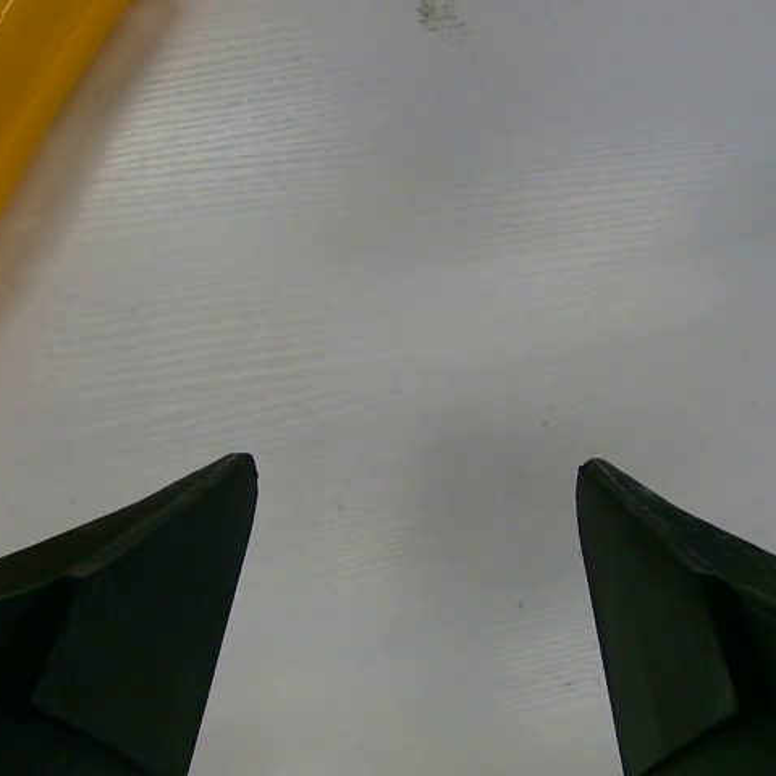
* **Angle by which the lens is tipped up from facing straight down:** 12°
